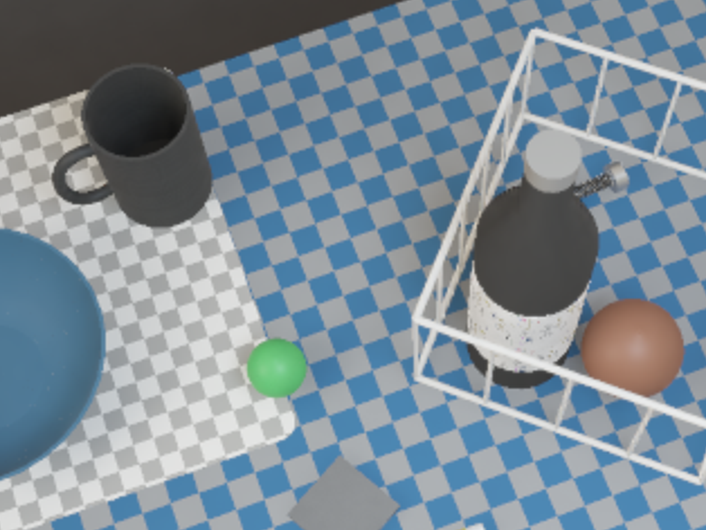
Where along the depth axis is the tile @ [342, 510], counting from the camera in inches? 39.4 inches
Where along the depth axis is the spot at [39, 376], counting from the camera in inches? 41.4 inches
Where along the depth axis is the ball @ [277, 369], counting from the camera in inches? 39.6 inches
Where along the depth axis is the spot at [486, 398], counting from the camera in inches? 39.9 inches
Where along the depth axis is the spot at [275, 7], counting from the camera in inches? 68.3 inches
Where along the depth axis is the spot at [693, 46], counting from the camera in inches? 44.8 inches
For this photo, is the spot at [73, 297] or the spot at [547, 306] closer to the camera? the spot at [547, 306]
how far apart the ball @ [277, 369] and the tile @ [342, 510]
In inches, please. 4.3 inches
